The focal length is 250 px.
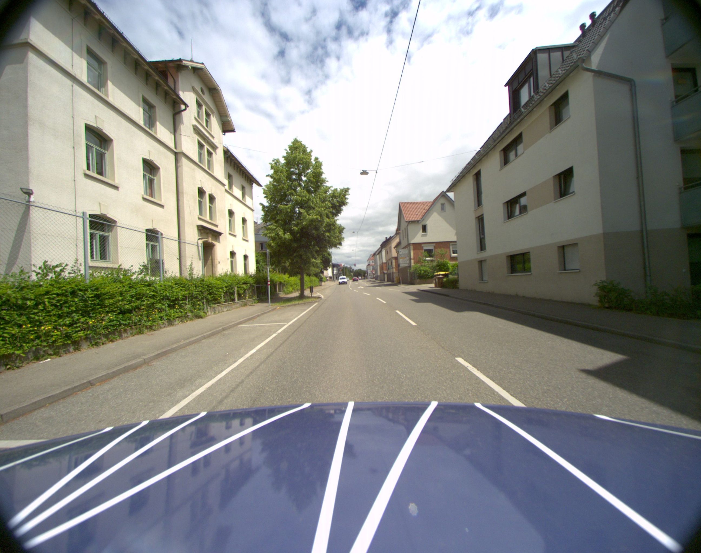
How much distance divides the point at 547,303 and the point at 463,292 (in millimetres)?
6623

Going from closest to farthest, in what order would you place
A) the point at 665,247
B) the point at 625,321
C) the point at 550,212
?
1. the point at 625,321
2. the point at 665,247
3. the point at 550,212

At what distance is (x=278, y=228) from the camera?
51.8ft

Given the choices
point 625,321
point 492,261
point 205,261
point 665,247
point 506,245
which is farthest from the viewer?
point 205,261

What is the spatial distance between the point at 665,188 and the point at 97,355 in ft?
55.6

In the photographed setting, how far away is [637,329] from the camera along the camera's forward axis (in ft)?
18.8

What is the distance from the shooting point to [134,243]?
39.7 feet

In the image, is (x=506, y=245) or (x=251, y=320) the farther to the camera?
(x=506, y=245)

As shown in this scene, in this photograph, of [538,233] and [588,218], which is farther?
[538,233]

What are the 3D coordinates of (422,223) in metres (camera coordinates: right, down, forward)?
(9.19, -7.15, 31.88)

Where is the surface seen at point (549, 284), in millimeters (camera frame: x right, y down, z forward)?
(8292, 213, 10354)

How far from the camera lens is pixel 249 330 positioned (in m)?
8.50

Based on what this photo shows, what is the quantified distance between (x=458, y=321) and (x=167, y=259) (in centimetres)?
1560

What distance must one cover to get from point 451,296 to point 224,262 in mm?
17096

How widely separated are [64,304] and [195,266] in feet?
37.8

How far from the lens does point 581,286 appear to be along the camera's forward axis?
29.1ft

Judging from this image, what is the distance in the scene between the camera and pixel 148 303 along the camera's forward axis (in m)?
7.45

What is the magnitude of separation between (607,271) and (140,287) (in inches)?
579

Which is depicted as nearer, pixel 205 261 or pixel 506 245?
pixel 506 245

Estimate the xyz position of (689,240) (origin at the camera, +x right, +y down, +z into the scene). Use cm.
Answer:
(1131, -129, 824)

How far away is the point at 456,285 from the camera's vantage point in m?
19.5

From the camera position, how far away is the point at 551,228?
10095 millimetres

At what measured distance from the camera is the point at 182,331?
321 inches
